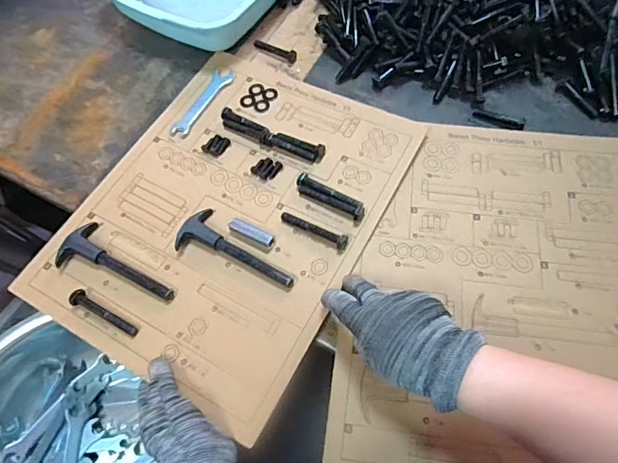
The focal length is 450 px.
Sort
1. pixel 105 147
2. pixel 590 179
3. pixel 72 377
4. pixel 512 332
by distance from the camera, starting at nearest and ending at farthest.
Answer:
pixel 512 332 → pixel 590 179 → pixel 105 147 → pixel 72 377

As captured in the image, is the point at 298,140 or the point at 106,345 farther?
the point at 298,140

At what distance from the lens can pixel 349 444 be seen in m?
0.383

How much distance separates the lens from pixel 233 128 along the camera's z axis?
531 millimetres

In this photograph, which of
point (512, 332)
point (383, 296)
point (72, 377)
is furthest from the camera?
point (72, 377)

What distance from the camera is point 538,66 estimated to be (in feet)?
1.833

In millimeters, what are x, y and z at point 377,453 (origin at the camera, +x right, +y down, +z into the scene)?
(59, 190, 380)

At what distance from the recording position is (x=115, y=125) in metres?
0.557

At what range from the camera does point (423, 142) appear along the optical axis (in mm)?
510

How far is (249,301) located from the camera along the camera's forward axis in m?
0.441

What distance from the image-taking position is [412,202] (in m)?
0.481

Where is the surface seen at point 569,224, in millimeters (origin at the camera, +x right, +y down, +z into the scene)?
(272, -7, 461)

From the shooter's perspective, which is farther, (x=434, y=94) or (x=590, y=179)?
(x=434, y=94)

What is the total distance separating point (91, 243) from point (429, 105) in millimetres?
424

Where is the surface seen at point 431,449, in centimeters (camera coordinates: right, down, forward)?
(10.5, 18.7, 38.1)

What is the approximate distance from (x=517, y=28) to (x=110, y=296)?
0.541m

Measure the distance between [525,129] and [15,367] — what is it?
721 mm

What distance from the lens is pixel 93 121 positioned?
561 millimetres

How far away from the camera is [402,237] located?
0.464 m

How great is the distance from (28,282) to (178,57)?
1.097ft

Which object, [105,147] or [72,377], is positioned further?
[72,377]

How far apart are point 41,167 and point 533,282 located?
56.3 centimetres

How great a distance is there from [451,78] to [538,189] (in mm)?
173
